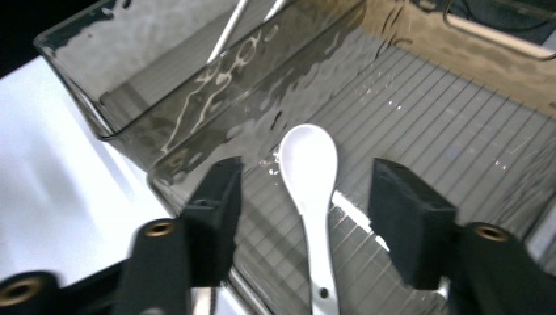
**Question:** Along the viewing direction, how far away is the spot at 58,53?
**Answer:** The spot at 58,53 sits about 0.255 m away.

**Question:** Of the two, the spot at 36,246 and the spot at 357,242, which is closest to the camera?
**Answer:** The spot at 357,242 is closer to the camera.

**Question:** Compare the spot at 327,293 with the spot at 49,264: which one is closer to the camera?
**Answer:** Should be the spot at 327,293.

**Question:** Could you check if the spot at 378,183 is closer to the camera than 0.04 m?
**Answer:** No

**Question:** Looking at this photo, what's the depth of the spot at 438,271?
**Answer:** Depth: 0.074 m.

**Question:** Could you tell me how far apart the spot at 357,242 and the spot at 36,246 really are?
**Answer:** My estimate is 0.258 m.

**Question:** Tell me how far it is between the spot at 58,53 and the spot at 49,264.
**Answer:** Roughly 0.182 m.

